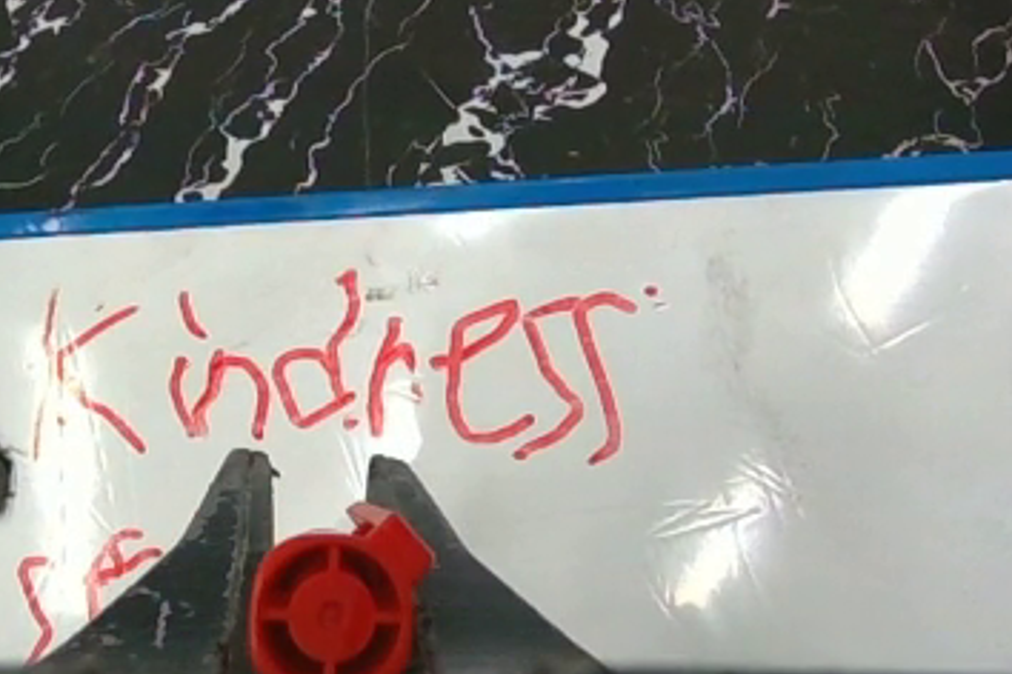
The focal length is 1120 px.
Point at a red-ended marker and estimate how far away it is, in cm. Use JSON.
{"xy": [335, 592], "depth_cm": 9.3}
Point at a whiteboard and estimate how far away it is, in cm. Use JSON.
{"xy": [907, 412], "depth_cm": 21.7}
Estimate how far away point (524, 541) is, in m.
0.232
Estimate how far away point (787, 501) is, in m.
0.221
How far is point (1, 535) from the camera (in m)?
0.256
